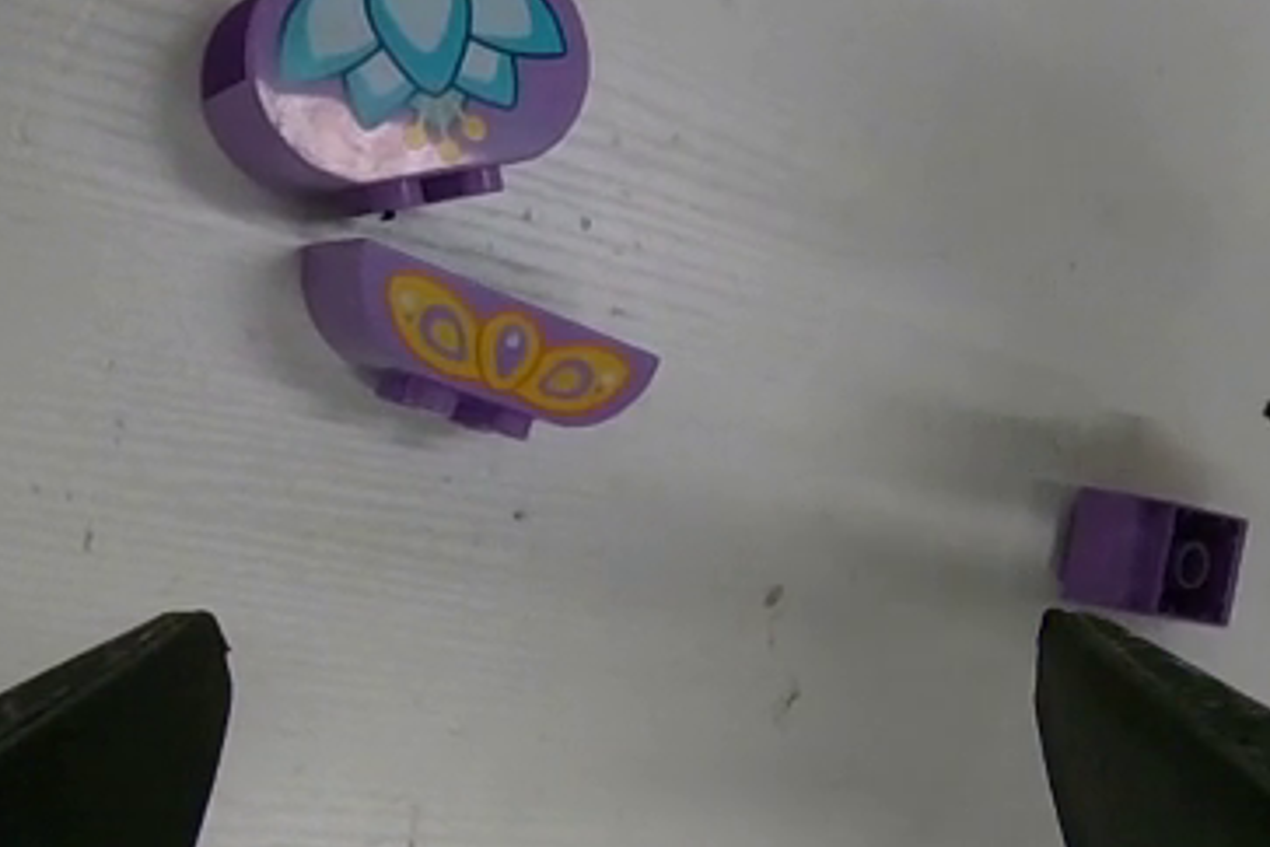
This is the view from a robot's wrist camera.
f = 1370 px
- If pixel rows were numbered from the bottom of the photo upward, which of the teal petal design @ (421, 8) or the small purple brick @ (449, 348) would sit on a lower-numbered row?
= the small purple brick
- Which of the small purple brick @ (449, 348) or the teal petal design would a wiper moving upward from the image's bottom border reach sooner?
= the small purple brick
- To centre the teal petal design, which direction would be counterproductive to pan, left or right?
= right
